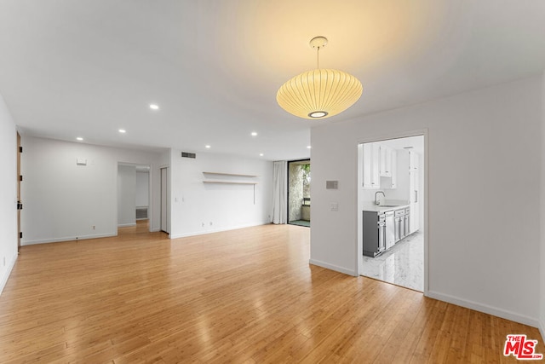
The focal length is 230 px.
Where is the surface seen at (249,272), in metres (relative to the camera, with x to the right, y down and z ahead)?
(-0.39, 1.49, 3.77)

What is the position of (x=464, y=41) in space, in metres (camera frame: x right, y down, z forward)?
(1.43, -1.05, 1.71)

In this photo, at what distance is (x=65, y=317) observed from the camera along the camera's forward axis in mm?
2451

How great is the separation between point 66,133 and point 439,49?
6542mm

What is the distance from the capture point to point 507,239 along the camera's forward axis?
7.89 ft

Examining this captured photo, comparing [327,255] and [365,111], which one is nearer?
[365,111]

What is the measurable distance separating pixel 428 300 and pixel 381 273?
925 millimetres

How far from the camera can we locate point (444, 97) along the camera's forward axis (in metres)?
2.78

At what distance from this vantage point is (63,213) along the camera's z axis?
577cm

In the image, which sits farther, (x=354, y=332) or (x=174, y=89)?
(x=174, y=89)

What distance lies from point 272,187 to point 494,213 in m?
7.03

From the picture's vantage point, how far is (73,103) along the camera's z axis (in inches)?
122

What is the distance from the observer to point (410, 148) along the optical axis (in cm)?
638

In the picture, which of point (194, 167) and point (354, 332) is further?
point (194, 167)

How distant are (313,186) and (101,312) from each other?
11.1 ft

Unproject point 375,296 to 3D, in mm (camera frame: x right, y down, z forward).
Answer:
(1314, 1461, 2922)

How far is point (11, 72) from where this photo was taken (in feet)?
7.35

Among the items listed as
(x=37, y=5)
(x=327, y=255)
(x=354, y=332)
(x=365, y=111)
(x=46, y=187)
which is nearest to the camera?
(x=37, y=5)

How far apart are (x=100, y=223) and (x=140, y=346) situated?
5629 millimetres

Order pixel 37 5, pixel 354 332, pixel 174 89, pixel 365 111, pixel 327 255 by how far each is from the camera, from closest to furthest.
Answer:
pixel 37 5 → pixel 354 332 → pixel 174 89 → pixel 365 111 → pixel 327 255

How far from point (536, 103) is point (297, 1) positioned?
265cm

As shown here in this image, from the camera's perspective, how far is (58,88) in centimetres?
262

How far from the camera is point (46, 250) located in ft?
16.2
